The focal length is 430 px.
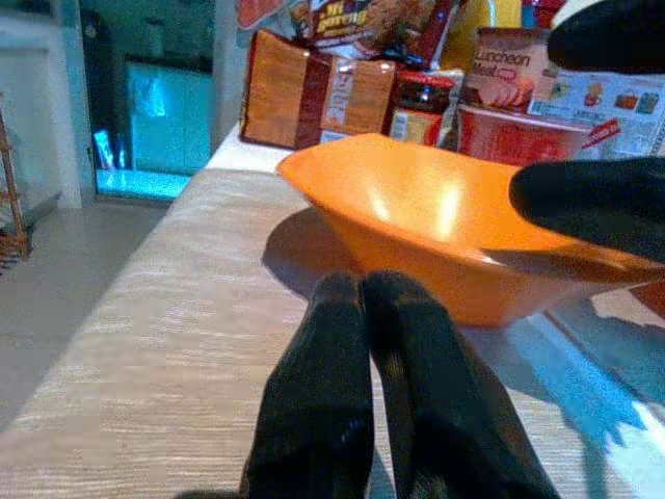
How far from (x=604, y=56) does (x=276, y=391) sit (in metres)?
0.172

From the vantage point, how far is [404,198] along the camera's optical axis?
291mm

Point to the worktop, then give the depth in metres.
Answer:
(157, 344), 0.160 metres

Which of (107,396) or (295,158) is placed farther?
(295,158)

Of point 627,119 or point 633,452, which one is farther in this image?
point 627,119

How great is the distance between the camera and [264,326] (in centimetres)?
18.0

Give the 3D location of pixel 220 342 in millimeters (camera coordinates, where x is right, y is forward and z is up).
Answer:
(-46, 166, -37)

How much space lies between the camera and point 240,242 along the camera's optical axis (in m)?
0.252

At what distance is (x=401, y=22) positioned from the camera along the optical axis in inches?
17.99

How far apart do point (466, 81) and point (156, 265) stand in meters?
0.398

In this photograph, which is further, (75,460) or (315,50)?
(315,50)

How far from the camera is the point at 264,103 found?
0.486 metres

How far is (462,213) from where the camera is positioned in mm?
286

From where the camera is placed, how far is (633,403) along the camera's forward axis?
0.168m

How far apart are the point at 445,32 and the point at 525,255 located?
399mm

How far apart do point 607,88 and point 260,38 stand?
0.374m

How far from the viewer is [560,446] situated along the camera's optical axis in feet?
0.468

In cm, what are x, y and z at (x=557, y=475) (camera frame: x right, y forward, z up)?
(7.0, 13.2, -7.1)
